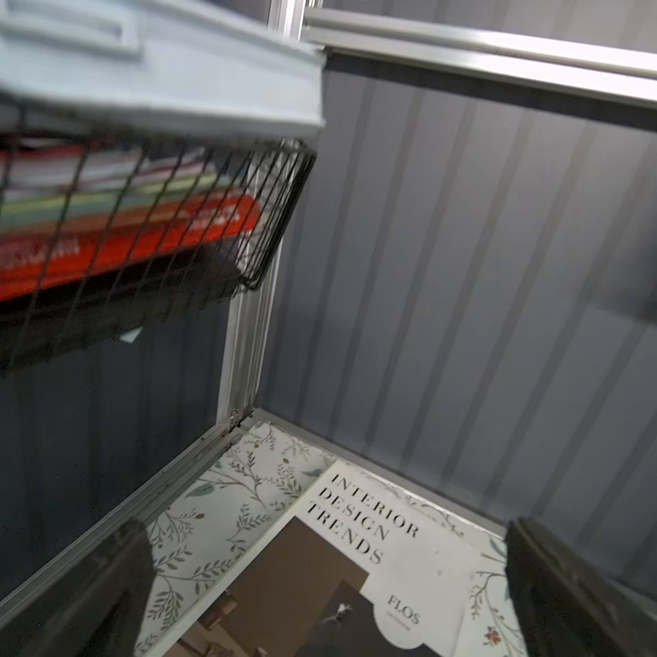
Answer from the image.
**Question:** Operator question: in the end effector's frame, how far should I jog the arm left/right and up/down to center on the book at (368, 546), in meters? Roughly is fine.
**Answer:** Move the gripper 0.04 m to the right and 0.23 m down.

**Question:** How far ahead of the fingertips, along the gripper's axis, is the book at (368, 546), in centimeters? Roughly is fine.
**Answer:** Roughly 15 cm ahead of the tips.

